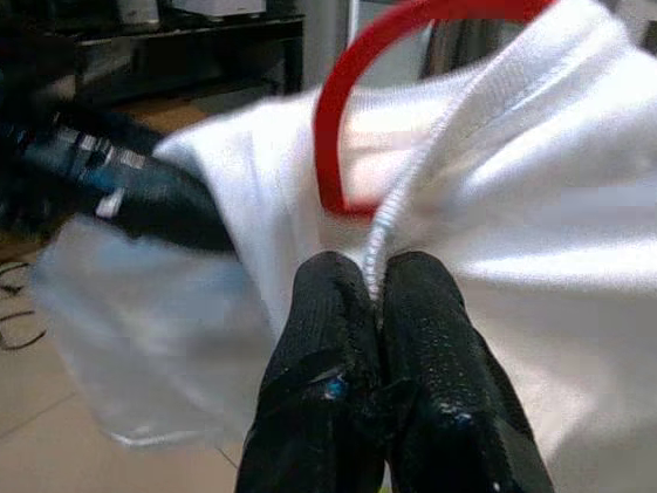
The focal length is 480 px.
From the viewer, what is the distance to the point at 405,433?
6.1 cm

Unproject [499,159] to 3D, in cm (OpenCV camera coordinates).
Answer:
(3.2, -1.6, 8.9)

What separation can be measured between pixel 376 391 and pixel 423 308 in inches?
0.60

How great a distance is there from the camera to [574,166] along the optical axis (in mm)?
89

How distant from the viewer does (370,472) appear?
6.3 centimetres

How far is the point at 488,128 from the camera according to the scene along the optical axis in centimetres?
8.8

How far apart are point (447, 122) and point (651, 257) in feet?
0.162

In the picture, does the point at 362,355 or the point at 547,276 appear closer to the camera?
the point at 362,355

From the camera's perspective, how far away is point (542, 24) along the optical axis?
3.25 inches

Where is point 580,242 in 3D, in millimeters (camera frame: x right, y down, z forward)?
(52, -1, 96)

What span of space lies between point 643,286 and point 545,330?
22mm

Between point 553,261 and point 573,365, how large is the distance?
29 millimetres

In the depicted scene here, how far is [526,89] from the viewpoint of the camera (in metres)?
0.085

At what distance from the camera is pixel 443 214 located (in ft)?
0.317

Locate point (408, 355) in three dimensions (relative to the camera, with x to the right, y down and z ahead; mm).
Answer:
(11, 15, 65)

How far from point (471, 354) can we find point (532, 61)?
0.179 feet

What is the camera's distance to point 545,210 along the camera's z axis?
0.095 meters

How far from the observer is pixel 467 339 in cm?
6.6

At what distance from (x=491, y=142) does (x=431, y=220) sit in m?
0.019

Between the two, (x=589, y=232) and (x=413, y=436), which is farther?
(x=589, y=232)

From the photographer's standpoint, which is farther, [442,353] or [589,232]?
[589,232]
